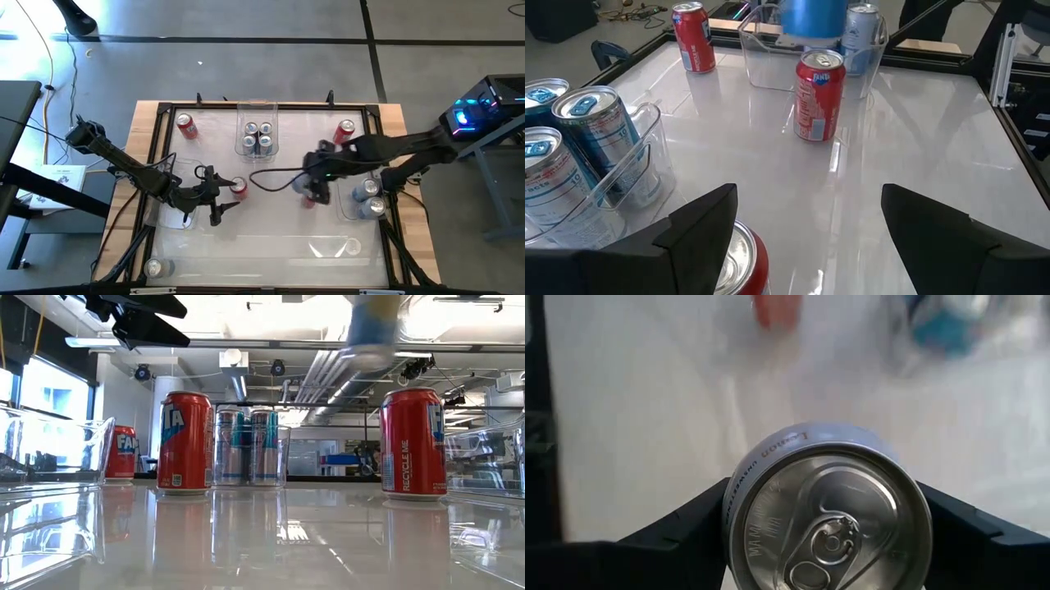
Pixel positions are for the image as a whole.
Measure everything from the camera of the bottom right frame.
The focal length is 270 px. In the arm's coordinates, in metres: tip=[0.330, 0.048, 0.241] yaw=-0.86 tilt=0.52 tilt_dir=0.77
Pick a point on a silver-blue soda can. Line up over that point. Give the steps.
Silver-blue soda can: at (828, 516)
Going straight down, the gripper lands at: (816, 488)
Gap right in the picture ≈ 0.001 m
Gap up in the picture ≈ -0.007 m
Picture right, in the arm's axes = (cos(yaw), sin(yaw)) = (cos(-0.86), sin(-0.86)) = (0.652, -0.758)
Picture up, in the arm's axes = (-sin(yaw), cos(yaw)) = (0.758, 0.652)
Move = gap right × picture right + gap up × picture up = 0.001 × (0.652, -0.758) + (-0.007) × (0.758, 0.652) = (-0.005, -0.005) m
Goal = tip + move = (0.330, 0.048) + (-0.005, -0.005) = (0.325, 0.043) m
Distance to move = √((-0.005)² + (-0.005)²) = 0.007 m
Lined up already (within 0.02 m)? 0.007 < 0.02, so yes
